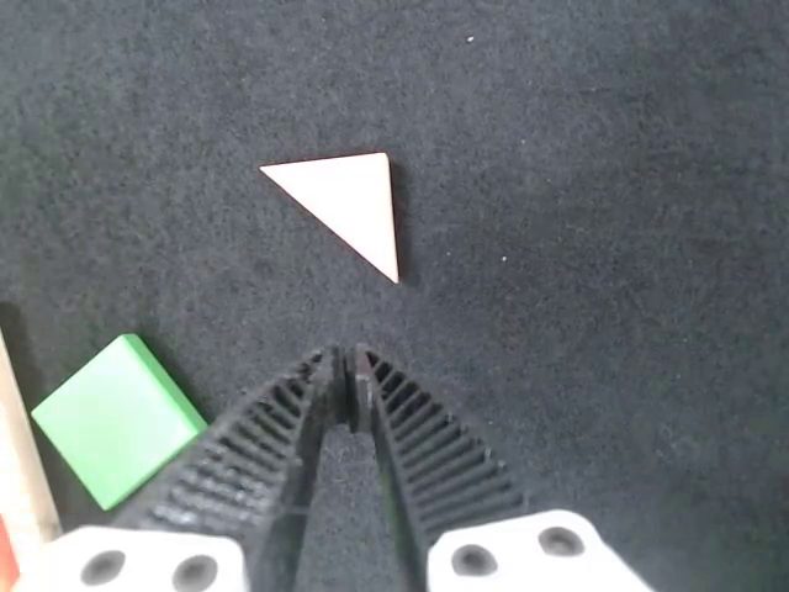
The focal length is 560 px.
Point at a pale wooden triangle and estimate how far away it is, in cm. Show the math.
Pixel: (347, 204)
Edge pixels: (327, 226), (387, 155)
Apparent size = sqrt((387 - 327)**2 + (226 - 155)**2) = 93 px
Real size ~ 2.7 cm
Distance from the camera = focal length * real size / apparent size = 560 * 2.7 / 93 = 16.3 cm
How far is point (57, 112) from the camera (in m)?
0.170
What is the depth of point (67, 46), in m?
0.170
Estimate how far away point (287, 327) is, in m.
0.164
